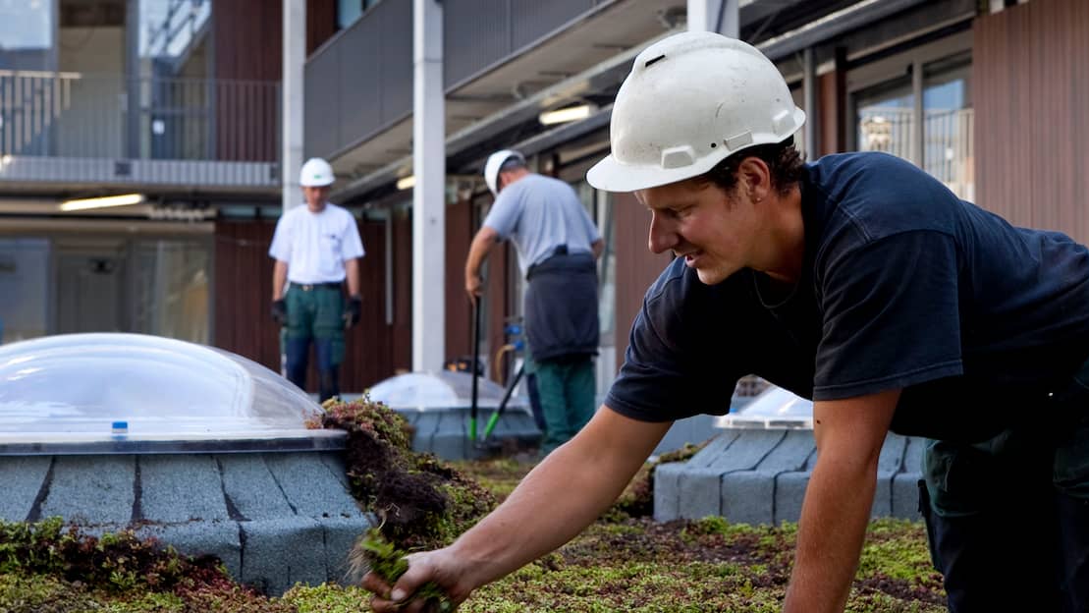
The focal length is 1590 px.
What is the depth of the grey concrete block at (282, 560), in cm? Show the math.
Edge pixels: (242, 555), (324, 555)
Real span ≈ 20.9 cm
Span in the image = 324 - 242 = 82 px
Distance from the camera = focal length × real span / span in the image = 1590 × 20.9 / 82 = 405.3 cm
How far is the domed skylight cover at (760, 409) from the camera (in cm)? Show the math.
Edge pixels: (717, 419), (813, 419)
Real span ≈ 38.7 cm
Span in the image = 813 - 717 = 96 px
Distance from the camera = focal length × real span / span in the image = 1590 × 38.7 / 96 = 641.0 cm
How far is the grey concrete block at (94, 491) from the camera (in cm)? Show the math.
Edge pixels: (45, 497), (135, 497)
Real span ≈ 23.3 cm
Span in the image = 135 - 45 = 90 px
Distance from the camera = focal length × real span / span in the image = 1590 × 23.3 / 90 = 411.6 cm
